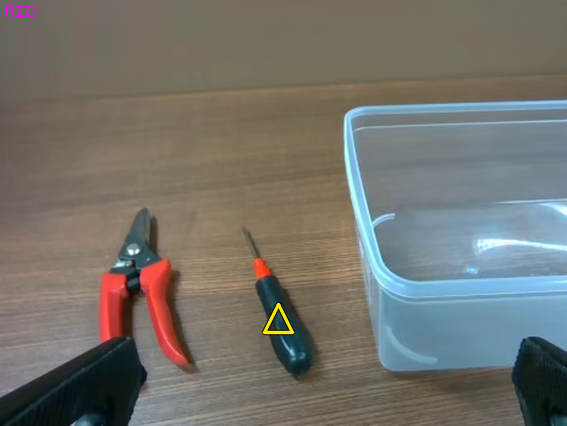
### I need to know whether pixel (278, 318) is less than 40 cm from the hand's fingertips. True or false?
True

